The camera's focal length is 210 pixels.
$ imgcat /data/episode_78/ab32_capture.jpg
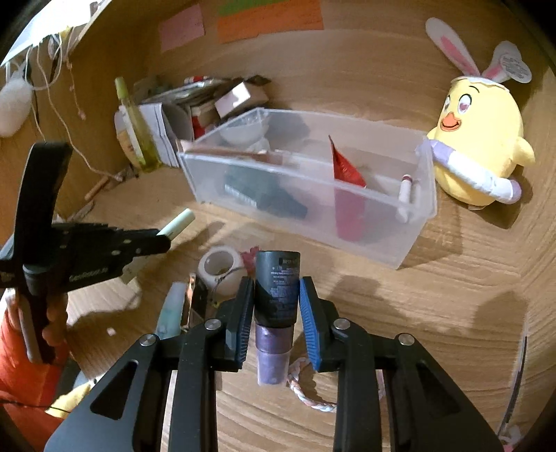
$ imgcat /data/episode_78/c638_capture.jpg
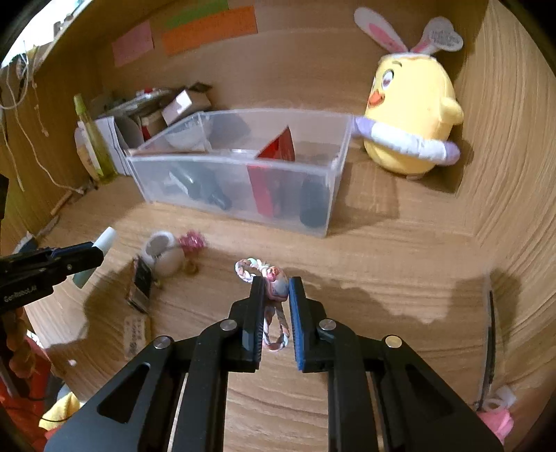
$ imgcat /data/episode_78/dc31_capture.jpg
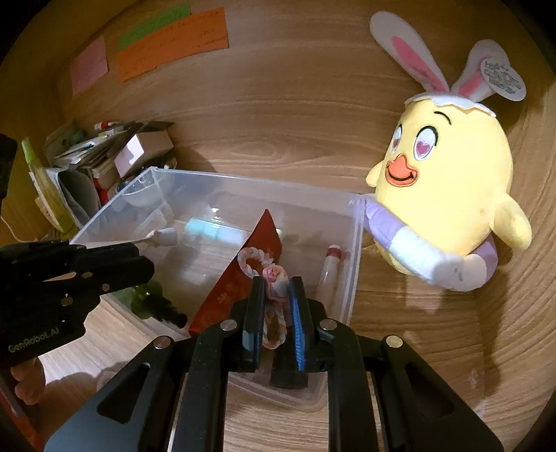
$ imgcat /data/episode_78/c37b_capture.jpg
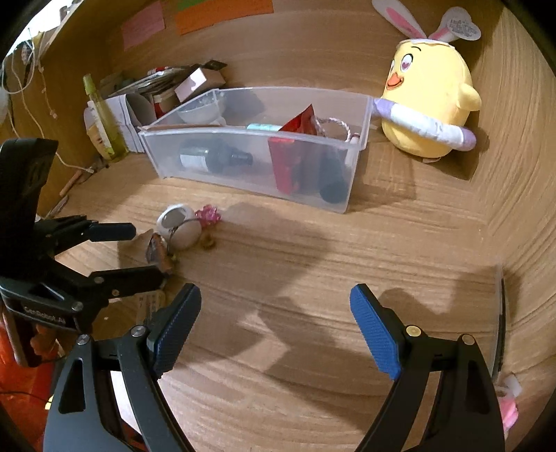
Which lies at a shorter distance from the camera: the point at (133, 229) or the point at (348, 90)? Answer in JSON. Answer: {"answer": "point at (133, 229)"}
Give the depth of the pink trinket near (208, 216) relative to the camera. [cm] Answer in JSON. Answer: {"answer_cm": 20.2}
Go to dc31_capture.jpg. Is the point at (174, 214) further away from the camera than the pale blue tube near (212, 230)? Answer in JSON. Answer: {"answer": true}
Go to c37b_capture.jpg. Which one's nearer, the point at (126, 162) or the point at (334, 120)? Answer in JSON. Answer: {"answer": "point at (334, 120)"}
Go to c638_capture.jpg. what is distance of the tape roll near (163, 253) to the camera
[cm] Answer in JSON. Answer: {"answer_cm": 16.8}
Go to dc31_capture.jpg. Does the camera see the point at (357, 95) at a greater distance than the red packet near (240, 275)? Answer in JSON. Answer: {"answer": true}
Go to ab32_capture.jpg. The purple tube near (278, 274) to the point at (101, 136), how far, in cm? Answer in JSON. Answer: {"answer_cm": 54.4}
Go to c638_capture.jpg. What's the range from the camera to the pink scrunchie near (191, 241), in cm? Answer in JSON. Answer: {"answer_cm": 20.1}
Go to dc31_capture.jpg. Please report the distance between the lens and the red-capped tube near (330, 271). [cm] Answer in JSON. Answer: {"answer_cm": 18.9}
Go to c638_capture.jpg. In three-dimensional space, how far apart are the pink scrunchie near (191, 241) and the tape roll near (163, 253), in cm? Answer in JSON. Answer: {"answer_cm": 3.7}
